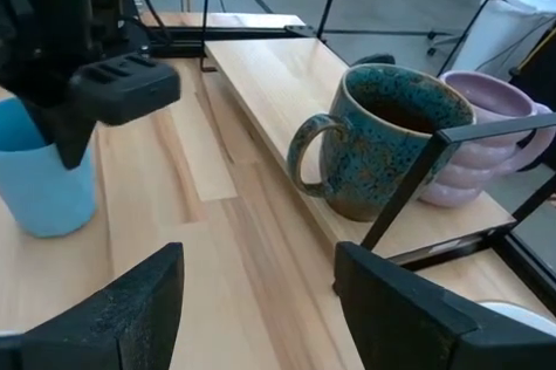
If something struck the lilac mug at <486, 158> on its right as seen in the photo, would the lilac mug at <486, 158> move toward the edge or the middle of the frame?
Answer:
The middle
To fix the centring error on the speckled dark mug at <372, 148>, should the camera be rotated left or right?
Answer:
Right
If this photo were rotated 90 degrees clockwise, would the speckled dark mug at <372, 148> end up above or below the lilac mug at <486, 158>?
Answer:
Above
